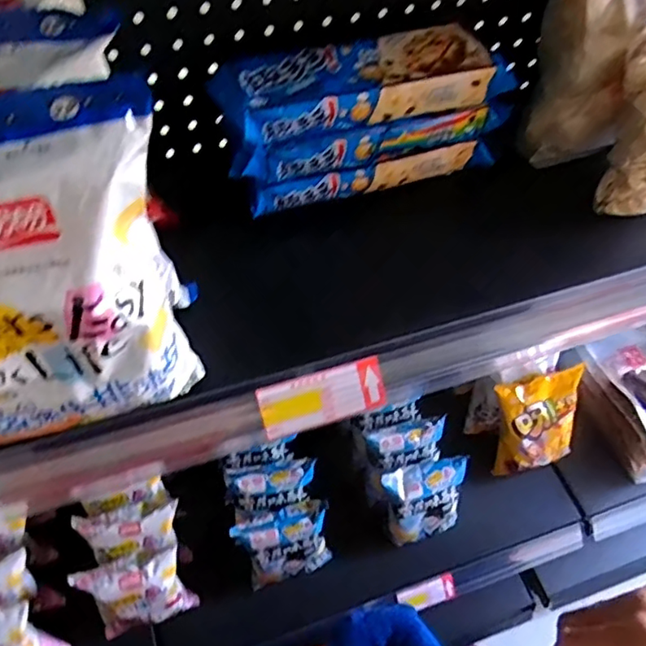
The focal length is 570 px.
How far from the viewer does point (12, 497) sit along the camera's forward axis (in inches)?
15.41

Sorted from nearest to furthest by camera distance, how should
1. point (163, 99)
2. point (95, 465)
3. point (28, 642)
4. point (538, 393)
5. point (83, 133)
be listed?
point (83, 133), point (95, 465), point (163, 99), point (28, 642), point (538, 393)

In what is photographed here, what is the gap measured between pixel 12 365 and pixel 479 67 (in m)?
0.39

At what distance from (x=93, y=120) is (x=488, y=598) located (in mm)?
1222

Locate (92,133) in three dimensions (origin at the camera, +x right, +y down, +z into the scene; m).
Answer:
(-0.099, -0.082, 0.247)

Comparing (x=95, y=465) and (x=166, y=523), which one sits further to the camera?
(x=166, y=523)

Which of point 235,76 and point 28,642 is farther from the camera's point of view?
point 28,642

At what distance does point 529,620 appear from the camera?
1146 mm

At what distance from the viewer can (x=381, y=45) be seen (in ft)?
1.49

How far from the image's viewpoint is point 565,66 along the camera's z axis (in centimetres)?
48.1

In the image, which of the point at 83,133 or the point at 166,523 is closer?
the point at 83,133

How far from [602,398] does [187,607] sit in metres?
0.75

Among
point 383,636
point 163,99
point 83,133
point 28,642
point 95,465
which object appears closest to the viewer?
point 83,133

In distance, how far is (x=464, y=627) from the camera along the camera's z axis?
1167 mm

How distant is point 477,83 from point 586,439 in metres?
0.76

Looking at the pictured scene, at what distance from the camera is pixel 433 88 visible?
43.4cm

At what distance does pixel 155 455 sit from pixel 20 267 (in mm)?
204

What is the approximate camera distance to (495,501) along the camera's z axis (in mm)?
989

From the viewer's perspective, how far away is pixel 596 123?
51.5cm

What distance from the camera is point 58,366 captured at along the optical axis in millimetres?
317

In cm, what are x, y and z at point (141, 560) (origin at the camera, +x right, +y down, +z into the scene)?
(-25.0, 32.7, 78.9)

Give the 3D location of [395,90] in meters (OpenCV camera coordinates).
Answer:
(0.055, -0.174, 0.430)
